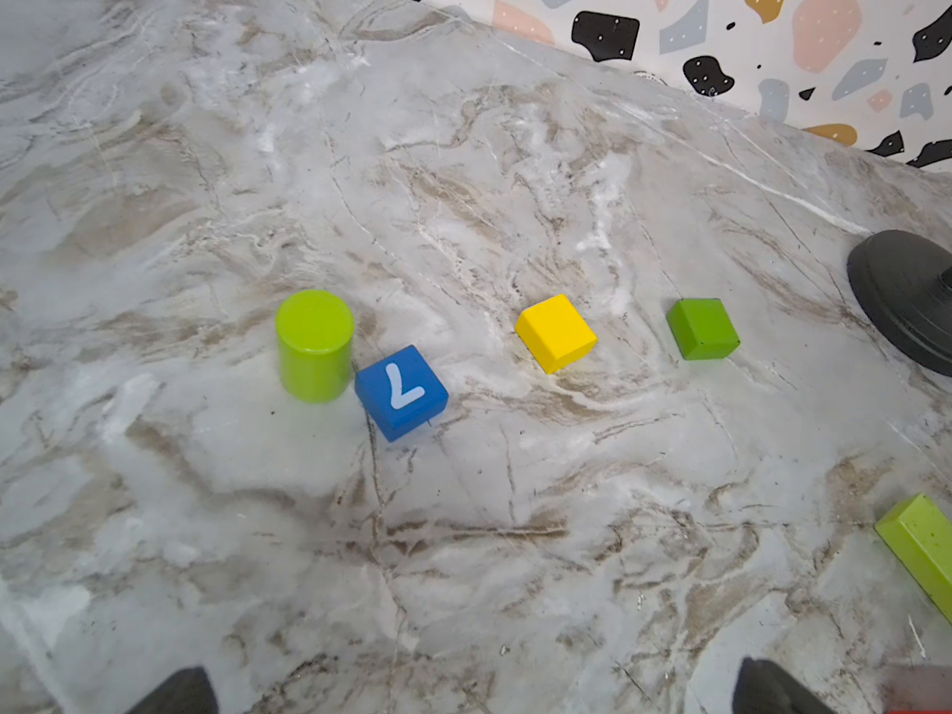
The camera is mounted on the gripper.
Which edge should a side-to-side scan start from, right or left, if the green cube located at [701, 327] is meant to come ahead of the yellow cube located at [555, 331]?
right
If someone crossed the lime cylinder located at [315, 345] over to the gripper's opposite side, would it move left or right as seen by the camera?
right
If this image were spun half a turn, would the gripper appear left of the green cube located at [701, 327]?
no
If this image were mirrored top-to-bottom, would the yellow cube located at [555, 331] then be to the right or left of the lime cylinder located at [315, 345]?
right
